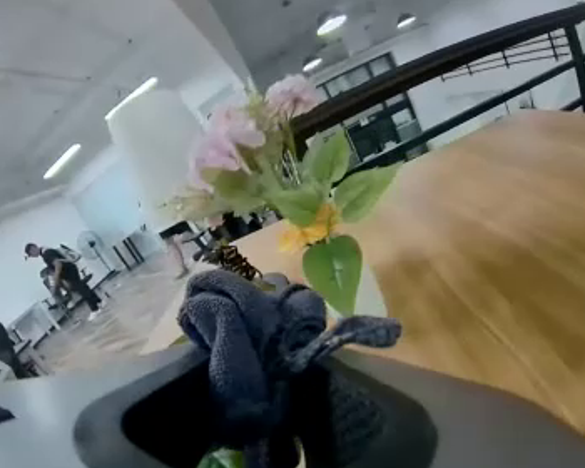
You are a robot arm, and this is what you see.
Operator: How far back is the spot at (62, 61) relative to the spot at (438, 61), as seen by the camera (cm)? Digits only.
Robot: 148.2
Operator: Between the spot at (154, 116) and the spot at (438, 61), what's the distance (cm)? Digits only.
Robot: 86.1
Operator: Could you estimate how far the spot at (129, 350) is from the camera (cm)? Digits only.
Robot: 201.9
